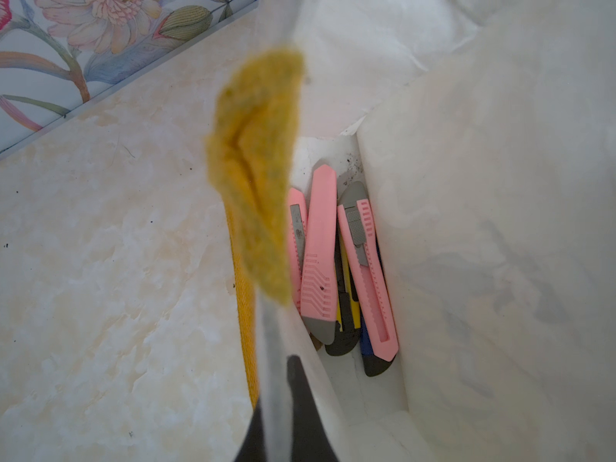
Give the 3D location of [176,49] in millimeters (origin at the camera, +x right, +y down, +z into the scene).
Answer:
(-166, -214, 308)

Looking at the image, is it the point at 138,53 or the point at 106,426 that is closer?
the point at 106,426

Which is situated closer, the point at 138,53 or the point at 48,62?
the point at 48,62

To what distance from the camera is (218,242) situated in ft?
0.916

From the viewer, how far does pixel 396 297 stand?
236 mm

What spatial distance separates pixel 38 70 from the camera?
0.247m

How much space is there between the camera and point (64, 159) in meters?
0.281

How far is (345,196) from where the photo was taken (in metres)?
0.257

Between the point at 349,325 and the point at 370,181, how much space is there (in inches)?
5.05

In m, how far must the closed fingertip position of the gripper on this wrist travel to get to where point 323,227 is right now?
0.163

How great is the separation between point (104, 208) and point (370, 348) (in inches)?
12.48

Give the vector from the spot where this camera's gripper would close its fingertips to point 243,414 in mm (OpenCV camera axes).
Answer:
(-60, 128, 170)

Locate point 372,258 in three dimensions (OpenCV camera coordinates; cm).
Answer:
(5.8, 2.3, 24.3)

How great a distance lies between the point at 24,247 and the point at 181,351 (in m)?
0.217

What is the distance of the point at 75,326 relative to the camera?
0.877 ft

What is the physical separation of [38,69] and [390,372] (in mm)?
461

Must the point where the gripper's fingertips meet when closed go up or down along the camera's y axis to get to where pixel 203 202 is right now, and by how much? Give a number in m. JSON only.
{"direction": "up", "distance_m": 0.079}

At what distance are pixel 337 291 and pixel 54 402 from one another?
0.324 meters

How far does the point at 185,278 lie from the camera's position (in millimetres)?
275

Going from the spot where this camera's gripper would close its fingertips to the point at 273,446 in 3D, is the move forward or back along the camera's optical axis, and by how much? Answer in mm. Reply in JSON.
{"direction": "back", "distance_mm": 36}

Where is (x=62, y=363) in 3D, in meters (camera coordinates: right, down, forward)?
(-0.268, 0.135, 0.264)

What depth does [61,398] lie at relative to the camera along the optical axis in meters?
0.261

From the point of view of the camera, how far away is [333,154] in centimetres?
27.8

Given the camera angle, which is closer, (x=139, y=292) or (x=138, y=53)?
(x=139, y=292)

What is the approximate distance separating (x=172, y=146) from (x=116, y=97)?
0.302 feet
